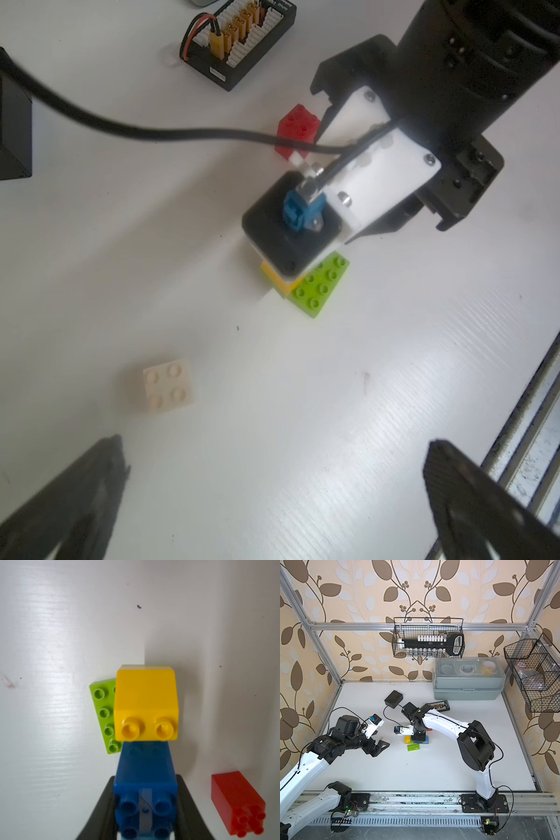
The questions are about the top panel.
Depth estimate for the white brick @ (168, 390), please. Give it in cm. ~22.1 cm
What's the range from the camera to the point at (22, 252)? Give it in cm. ~27.0 cm
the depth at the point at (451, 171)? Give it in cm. ~16.4 cm
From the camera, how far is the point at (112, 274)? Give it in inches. ~10.9 in
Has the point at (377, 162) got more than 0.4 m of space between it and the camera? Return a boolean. false
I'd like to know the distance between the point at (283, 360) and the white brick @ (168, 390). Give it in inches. ~3.9 in
